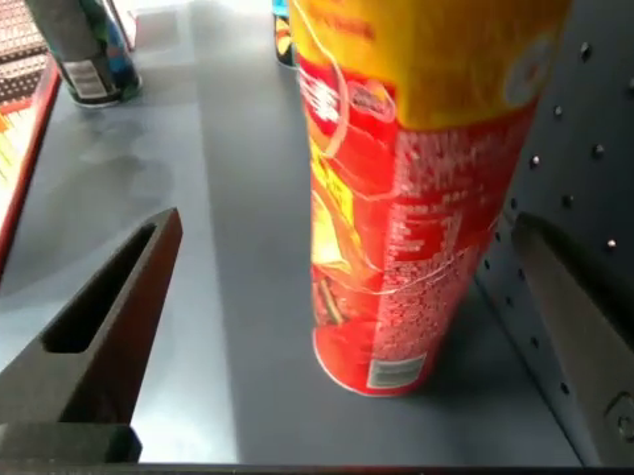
**Question:** If I'm looking through this camera, how far away is the spot at (68, 367)? [m]
**Answer:** 0.073

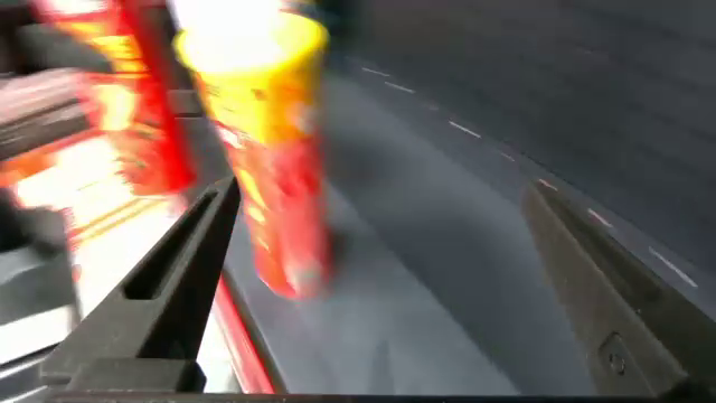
**Question:** If I'm looking through this camera, how far away is the spot at (627, 64)? [m]
**Answer:** 0.342

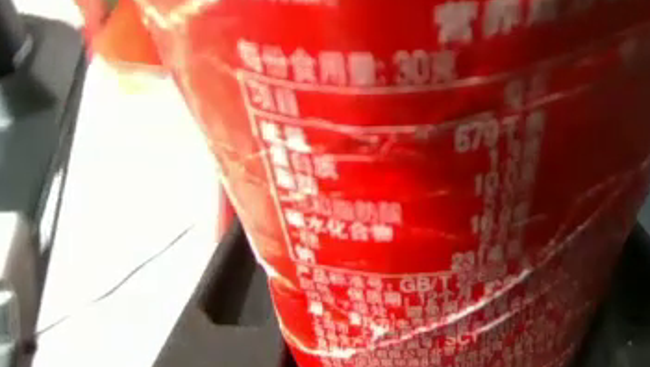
**Question:** If I'm looking through this camera, how far away is the spot at (47, 338)? [m]
**Answer:** 0.418

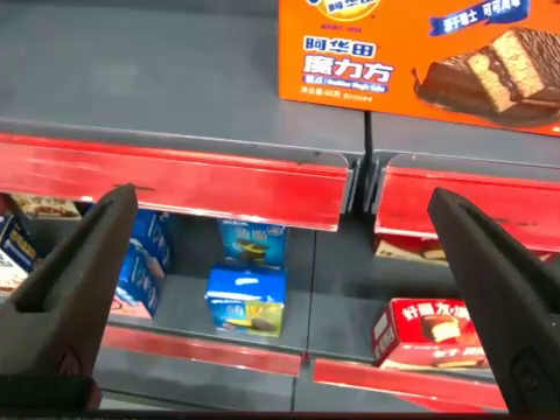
**Question:** If I'm looking through this camera, how far away is the spot at (238, 82)? [m]
**Answer:** 0.252

